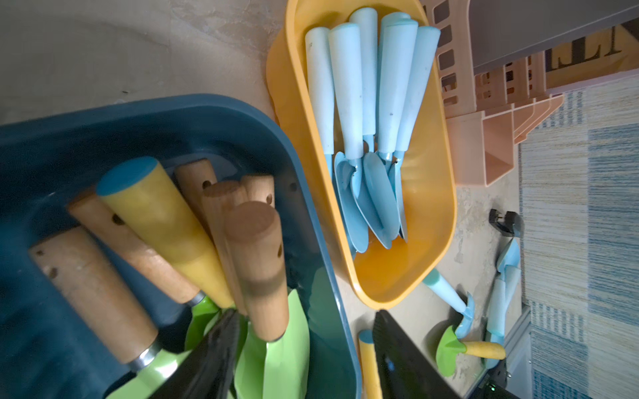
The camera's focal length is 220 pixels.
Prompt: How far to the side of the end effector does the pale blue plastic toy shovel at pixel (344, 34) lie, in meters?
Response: Roughly 0.027 m to the right for the pale blue plastic toy shovel at pixel (344, 34).

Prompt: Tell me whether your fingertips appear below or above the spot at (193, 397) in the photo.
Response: The fingertips appear above the spot at (193, 397) in the photo.

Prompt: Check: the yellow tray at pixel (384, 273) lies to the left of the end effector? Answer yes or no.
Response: no

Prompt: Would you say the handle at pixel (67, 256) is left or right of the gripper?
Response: Left!

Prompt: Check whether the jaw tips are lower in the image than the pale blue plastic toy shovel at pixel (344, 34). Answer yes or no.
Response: Yes.

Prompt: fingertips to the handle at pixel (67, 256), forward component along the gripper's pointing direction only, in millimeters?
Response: 21 mm or so.

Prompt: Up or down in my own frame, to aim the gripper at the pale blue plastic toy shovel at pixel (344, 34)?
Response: To aim directly at the pale blue plastic toy shovel at pixel (344, 34), the end effector must shift, in its own frame, up.

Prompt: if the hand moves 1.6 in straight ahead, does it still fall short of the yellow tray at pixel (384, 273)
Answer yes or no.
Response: yes

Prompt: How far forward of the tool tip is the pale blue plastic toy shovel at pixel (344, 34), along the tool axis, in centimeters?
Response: 14.2 cm forward.

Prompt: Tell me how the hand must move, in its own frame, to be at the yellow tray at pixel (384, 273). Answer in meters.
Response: Using the gripper's own axes, the move from the fingertips to the yellow tray at pixel (384, 273) is 0.074 m to the right, 0.078 m down and 0.102 m forward.

